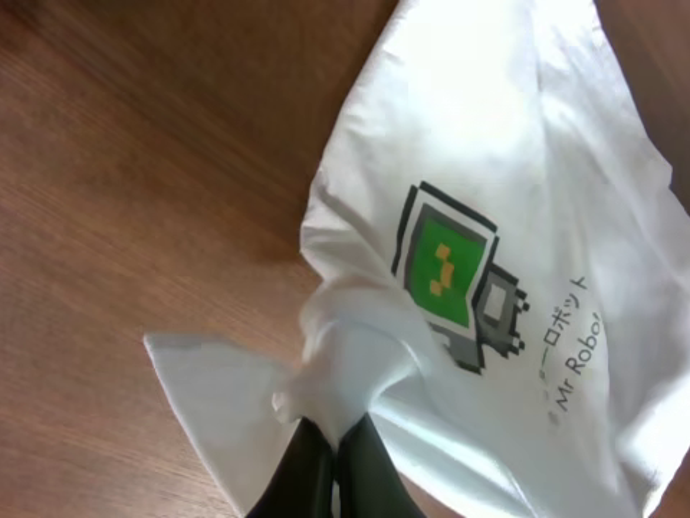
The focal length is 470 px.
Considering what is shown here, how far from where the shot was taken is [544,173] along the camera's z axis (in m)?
0.333

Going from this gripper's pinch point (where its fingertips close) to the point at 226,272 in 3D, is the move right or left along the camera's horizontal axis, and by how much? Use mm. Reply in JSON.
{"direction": "left", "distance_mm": 69}

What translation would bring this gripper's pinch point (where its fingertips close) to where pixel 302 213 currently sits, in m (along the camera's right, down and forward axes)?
(-0.024, -0.062, 0.191)

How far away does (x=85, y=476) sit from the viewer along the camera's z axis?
274 millimetres

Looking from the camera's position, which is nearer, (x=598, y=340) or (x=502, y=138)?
(x=502, y=138)

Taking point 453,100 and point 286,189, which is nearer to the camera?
point 286,189

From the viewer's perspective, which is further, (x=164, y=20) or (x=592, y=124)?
(x=592, y=124)

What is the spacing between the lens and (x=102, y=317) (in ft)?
0.842

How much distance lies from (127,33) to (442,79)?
182 mm

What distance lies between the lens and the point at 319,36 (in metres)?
0.266

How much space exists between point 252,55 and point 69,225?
5.21 inches

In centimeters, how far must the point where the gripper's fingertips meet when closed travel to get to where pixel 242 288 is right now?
19.7

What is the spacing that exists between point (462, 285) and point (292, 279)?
0.119 meters

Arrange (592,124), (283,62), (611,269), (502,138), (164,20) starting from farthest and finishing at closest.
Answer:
(611,269) → (592,124) → (502,138) → (283,62) → (164,20)

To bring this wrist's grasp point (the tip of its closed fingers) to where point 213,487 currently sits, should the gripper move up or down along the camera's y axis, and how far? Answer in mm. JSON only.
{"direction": "down", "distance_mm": 117}

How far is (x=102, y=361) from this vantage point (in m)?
0.262

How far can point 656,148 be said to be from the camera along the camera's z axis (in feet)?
1.275

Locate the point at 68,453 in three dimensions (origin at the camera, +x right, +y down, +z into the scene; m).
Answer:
(-0.160, 0.113, 0.266)

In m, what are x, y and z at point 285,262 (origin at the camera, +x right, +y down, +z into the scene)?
(-0.037, 0.002, 0.289)

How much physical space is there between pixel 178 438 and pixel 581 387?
295 millimetres

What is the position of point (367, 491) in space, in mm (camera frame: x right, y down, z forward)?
(3, 30, 61)

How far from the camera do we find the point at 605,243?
0.366 m

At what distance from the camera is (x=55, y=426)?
260mm

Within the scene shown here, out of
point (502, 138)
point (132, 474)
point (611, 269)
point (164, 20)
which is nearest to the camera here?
point (164, 20)

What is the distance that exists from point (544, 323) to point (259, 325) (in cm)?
21.1

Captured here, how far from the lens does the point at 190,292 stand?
0.271 m
